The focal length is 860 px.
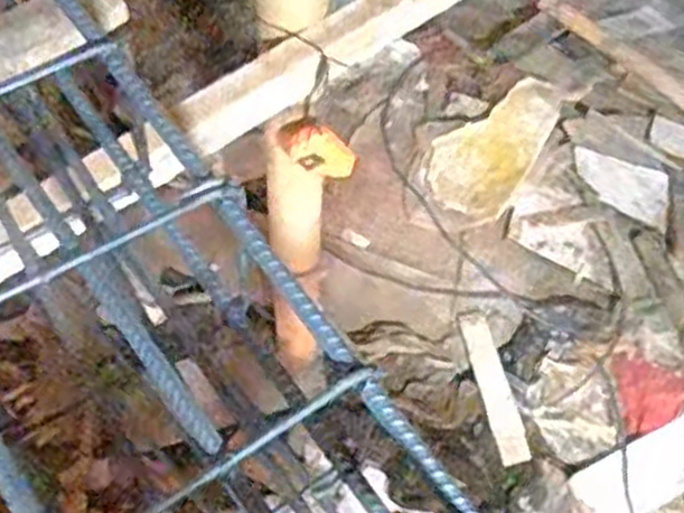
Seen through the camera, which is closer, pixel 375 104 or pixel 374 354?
pixel 374 354

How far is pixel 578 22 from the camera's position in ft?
6.010

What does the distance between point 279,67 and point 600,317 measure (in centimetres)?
85.9

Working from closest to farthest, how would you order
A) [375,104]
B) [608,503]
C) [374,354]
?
1. [608,503]
2. [374,354]
3. [375,104]

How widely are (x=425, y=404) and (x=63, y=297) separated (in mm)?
894

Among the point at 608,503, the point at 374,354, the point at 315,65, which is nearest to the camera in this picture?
the point at 315,65

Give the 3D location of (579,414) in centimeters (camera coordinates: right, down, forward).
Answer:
(38.1, 25.4, 137.3)

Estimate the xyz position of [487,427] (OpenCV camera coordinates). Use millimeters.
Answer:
(235, 275, 1381)

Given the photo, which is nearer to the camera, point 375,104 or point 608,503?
point 608,503

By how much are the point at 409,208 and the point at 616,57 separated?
645mm

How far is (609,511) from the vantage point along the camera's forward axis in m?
1.295

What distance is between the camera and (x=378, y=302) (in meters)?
1.500

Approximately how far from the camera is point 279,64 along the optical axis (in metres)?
0.790

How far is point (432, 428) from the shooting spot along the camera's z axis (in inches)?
55.45

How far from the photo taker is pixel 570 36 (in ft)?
6.014

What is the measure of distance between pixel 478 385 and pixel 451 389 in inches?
1.79

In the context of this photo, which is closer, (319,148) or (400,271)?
(319,148)

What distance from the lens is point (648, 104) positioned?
1.787m

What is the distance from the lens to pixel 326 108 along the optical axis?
1.601m

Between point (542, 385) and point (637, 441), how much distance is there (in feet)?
0.553

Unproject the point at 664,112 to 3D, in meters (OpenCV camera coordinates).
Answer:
(0.668, -0.298, 1.773)

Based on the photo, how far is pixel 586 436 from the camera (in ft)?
4.448

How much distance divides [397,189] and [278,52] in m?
0.763
